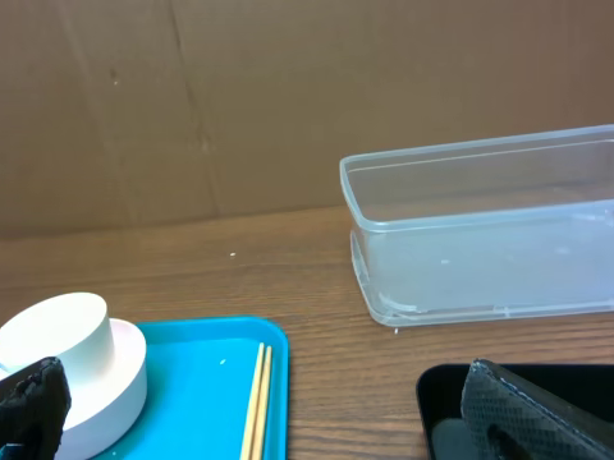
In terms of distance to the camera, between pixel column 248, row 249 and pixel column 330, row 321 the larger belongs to pixel column 248, row 249.
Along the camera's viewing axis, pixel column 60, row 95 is fifty-five centimetres out.
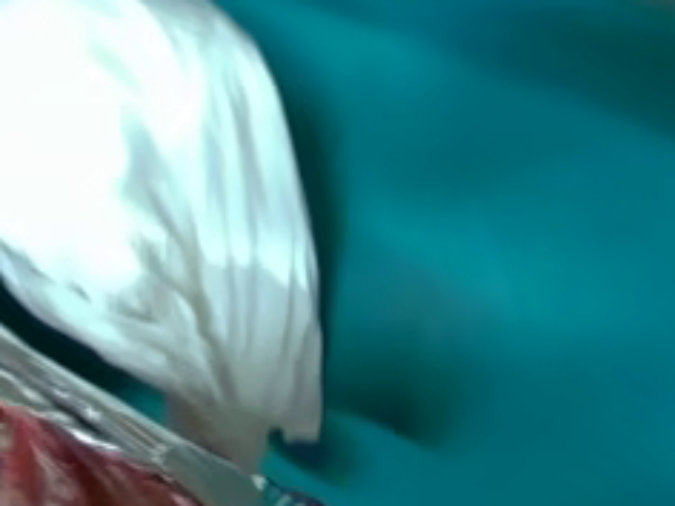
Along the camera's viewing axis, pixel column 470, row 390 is fifteen centimetres out.
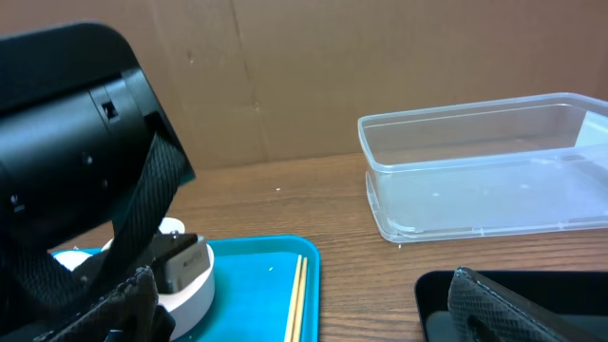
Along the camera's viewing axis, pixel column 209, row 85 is fifty-nine centimetres out.
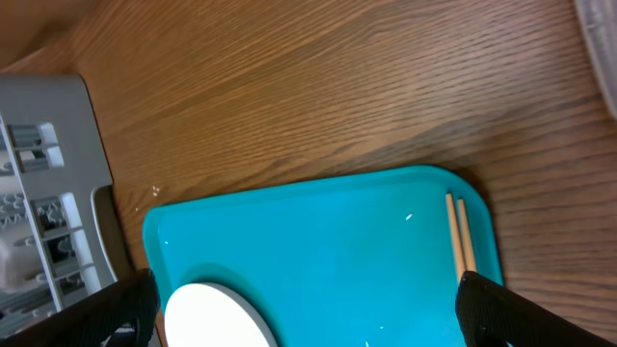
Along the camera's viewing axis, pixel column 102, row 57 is forty-three centimetres out.
